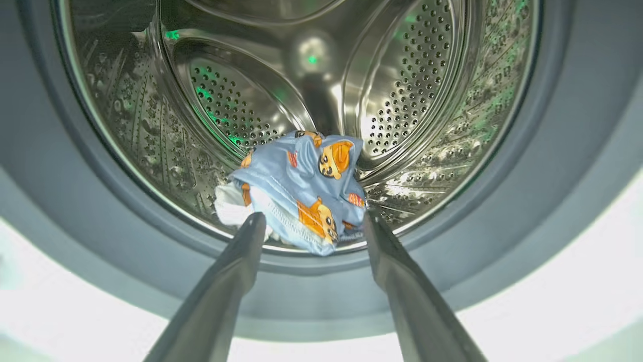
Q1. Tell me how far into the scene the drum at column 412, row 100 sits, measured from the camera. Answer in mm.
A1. That's 438 mm.

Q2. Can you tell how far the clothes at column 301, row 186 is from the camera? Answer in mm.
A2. 225 mm or so.

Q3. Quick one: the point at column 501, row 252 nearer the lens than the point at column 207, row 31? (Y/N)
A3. Y

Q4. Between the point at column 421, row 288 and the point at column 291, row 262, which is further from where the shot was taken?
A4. The point at column 291, row 262 is further away.

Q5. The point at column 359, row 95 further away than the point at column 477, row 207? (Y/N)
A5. Y

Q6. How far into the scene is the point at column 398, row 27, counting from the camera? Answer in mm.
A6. About 378 mm.

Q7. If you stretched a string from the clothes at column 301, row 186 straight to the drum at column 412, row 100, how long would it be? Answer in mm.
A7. Roughly 314 mm in a straight line.

